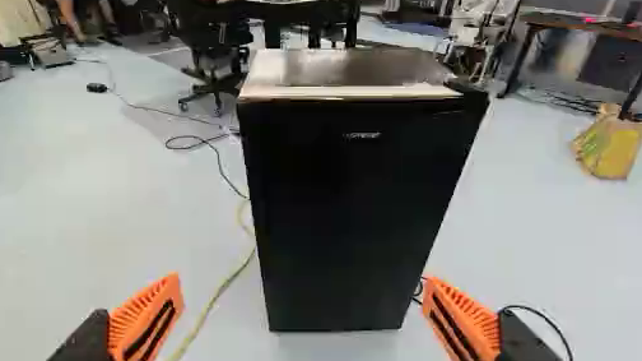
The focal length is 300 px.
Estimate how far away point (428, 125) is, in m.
0.575
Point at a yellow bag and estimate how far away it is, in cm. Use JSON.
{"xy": [609, 144], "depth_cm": 171.9}
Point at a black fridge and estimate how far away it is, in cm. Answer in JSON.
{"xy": [342, 218], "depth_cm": 72.0}
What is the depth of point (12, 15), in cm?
434.4
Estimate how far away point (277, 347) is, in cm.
100.7
